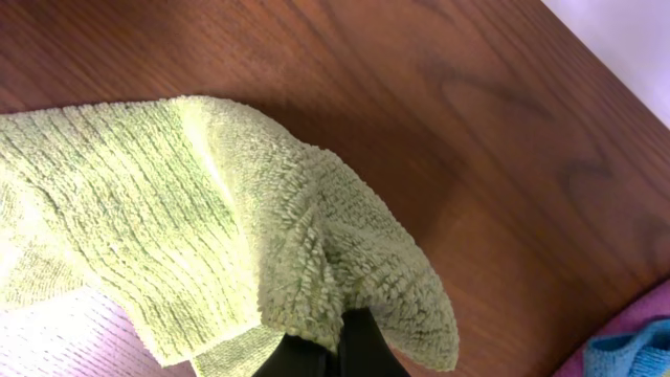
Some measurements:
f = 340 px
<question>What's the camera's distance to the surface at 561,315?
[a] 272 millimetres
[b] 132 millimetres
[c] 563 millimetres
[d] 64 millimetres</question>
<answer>[a] 272 millimetres</answer>
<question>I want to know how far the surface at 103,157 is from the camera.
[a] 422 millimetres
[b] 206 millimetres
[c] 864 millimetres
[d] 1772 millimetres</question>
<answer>[b] 206 millimetres</answer>
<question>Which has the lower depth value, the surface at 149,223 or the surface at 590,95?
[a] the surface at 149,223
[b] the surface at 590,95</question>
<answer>[a] the surface at 149,223</answer>
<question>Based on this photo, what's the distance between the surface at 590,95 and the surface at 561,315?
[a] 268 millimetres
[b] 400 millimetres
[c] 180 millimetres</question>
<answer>[c] 180 millimetres</answer>
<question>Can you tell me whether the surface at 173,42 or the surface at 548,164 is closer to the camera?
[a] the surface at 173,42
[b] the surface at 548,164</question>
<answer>[a] the surface at 173,42</answer>
